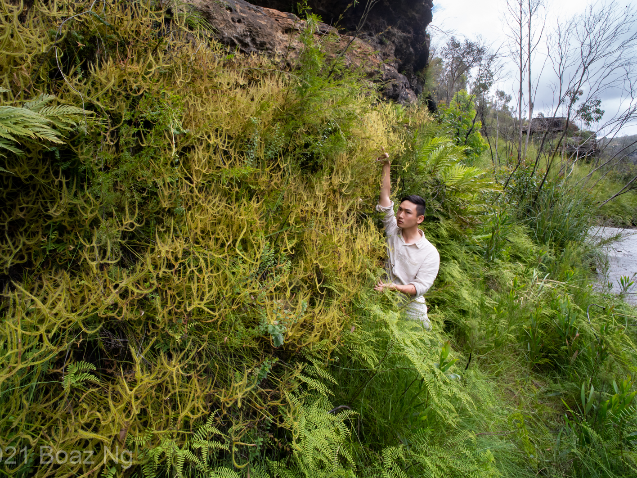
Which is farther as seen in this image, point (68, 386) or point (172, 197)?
point (172, 197)

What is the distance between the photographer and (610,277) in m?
5.77

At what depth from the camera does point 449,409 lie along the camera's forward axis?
2402 mm

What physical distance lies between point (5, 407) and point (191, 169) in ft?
4.81

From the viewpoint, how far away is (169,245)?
1701 millimetres

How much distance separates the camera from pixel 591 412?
3.12m

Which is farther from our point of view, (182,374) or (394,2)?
(394,2)

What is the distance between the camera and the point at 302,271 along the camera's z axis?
2210mm

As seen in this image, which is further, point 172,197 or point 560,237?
point 560,237

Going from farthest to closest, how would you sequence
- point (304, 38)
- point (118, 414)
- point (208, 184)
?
point (304, 38) > point (208, 184) > point (118, 414)

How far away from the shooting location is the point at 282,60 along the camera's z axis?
12.1 ft

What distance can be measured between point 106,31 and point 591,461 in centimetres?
463

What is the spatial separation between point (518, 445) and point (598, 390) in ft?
4.47

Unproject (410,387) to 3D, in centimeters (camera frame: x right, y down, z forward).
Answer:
(66, 108, 236)

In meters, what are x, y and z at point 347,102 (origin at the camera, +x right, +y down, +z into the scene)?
(0.27, -1.28, 3.03)

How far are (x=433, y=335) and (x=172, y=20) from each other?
330 centimetres

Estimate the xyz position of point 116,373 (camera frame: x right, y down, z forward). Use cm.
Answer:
(-98, 65, 150)

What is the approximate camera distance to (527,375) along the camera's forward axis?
3645 mm

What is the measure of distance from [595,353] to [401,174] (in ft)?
9.88

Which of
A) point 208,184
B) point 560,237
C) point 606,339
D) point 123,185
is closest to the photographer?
point 123,185

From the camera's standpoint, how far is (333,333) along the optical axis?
2092mm

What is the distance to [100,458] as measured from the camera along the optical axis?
4.15 ft

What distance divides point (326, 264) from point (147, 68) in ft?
6.06
